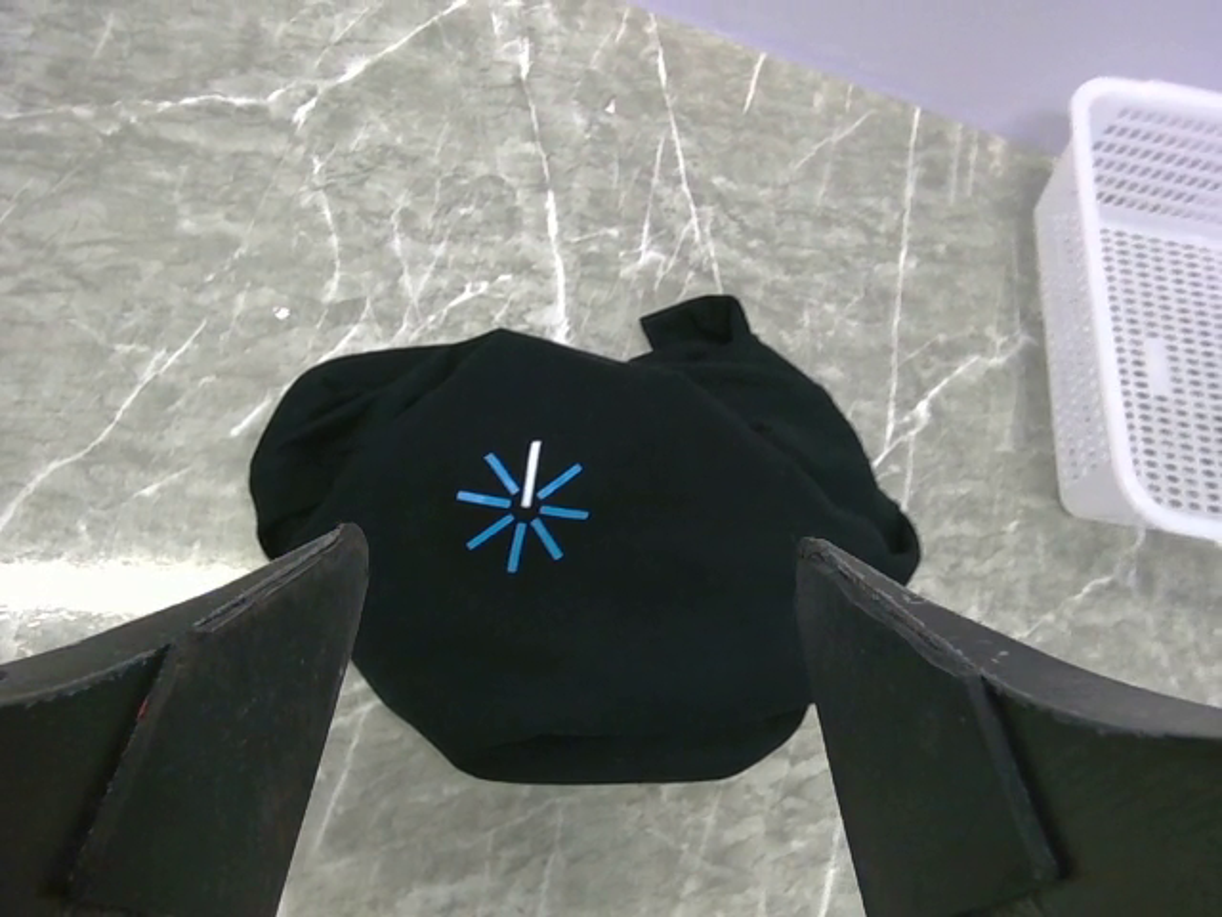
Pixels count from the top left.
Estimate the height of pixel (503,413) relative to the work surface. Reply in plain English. Relative to the work surface, the height of pixel (503,413) is 78 millimetres.
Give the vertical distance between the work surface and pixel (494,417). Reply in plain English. Measured up from the work surface, pixel (494,417) is at 77 millimetres.
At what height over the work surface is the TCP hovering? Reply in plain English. The tool tip's height over the work surface is 226 millimetres.
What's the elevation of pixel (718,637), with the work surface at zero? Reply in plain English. Measured up from the work surface, pixel (718,637) is at 80 millimetres.
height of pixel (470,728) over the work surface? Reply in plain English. Measured up from the work surface, pixel (470,728) is at 53 millimetres.
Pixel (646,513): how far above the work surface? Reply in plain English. Measured up from the work surface, pixel (646,513) is at 88 millimetres.
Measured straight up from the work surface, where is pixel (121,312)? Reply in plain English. Pixel (121,312) is 0 millimetres above the work surface.
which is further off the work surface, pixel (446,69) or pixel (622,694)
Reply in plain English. The one that's higher is pixel (622,694).
